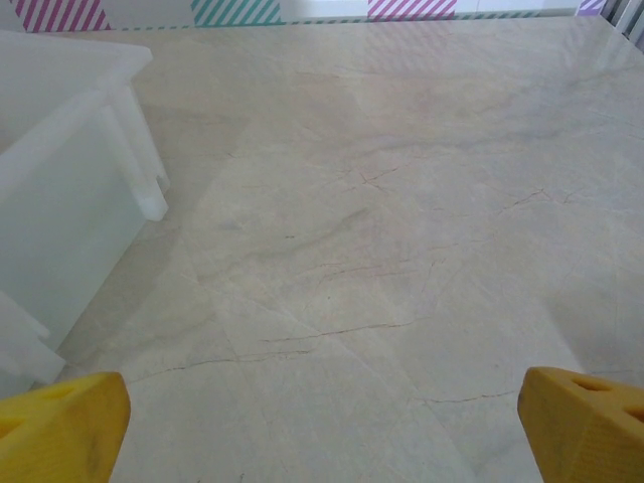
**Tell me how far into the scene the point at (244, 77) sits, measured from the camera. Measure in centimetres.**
approximately 31.2 centimetres

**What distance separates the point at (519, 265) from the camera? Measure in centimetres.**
approximately 19.0 centimetres

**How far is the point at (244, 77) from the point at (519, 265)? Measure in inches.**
approximately 9.6 inches

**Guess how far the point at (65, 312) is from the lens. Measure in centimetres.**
approximately 16.8 centimetres

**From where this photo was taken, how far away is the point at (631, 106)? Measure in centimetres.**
approximately 27.4 centimetres

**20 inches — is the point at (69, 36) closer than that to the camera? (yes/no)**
yes

